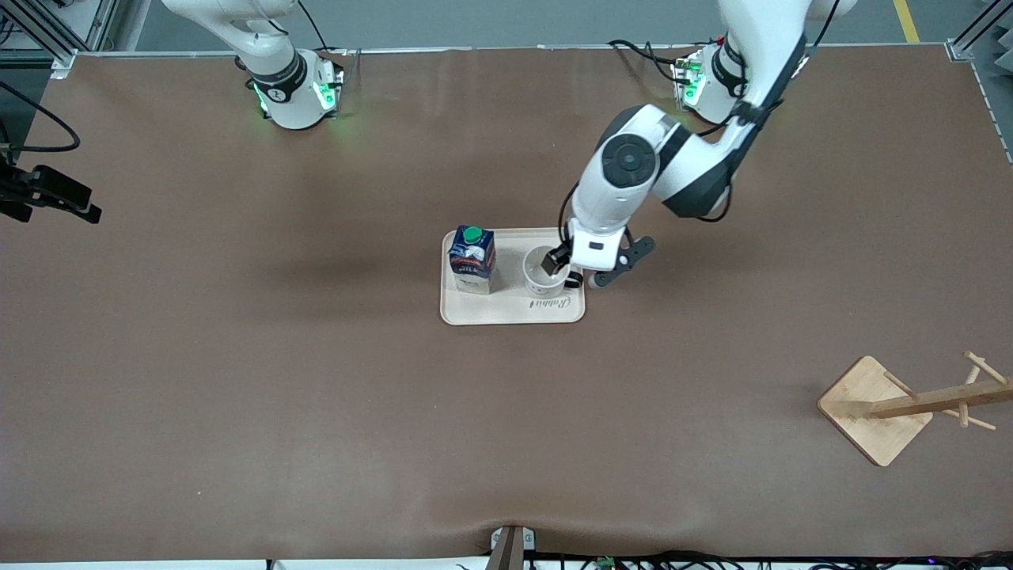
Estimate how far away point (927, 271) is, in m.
1.13
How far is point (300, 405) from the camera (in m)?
1.05
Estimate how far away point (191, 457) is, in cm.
101.8
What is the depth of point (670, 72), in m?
1.32
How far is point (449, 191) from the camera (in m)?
1.22
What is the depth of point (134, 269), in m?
1.16
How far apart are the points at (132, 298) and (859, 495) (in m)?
1.53
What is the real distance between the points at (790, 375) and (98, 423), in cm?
139.2
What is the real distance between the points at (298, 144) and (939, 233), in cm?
149.2
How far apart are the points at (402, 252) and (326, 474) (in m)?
0.48
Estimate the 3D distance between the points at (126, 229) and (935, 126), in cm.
193.3
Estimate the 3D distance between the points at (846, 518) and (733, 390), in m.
0.29
